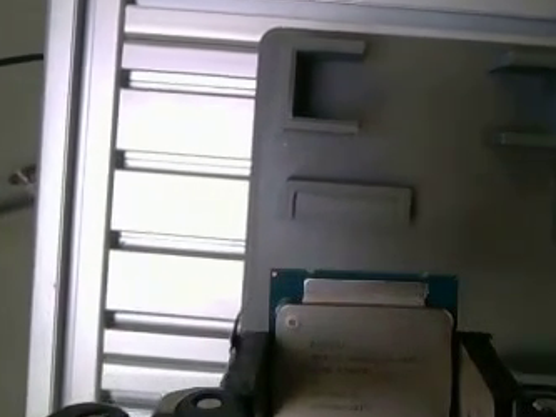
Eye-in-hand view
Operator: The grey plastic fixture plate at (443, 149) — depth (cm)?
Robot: 31
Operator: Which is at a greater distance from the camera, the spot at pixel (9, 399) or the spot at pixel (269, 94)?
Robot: spot at pixel (9, 399)
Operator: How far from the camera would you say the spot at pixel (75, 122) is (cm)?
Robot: 33
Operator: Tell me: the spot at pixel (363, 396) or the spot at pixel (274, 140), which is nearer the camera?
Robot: spot at pixel (363, 396)
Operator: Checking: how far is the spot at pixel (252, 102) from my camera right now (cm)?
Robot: 32
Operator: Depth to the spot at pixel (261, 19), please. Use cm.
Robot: 31
